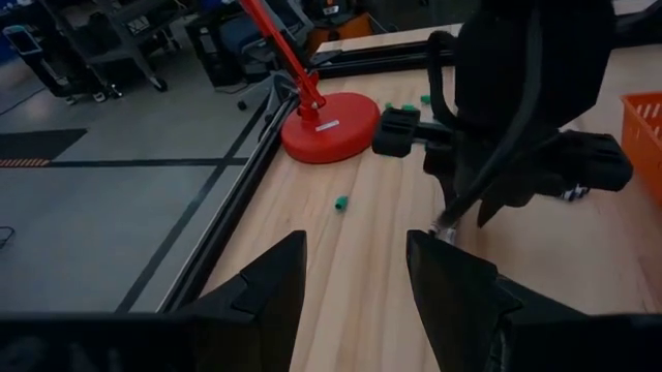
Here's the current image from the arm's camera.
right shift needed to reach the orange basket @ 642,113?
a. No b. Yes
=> b
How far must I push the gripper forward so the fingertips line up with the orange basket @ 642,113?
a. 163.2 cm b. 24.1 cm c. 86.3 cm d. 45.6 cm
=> b
